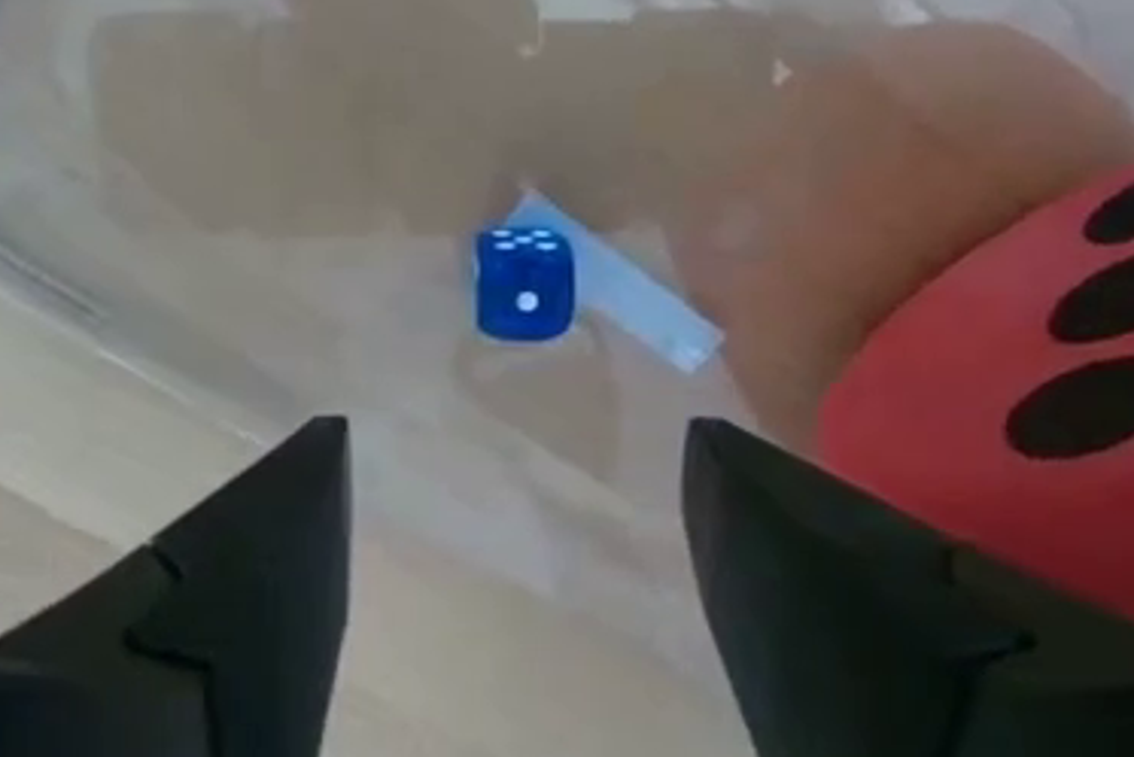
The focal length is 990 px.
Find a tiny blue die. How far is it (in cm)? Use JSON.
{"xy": [527, 284], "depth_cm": 15.4}
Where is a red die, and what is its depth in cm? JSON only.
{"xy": [1126, 408], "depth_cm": 10.0}
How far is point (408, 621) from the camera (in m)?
0.183
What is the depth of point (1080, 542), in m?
0.091
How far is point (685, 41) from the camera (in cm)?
14.7
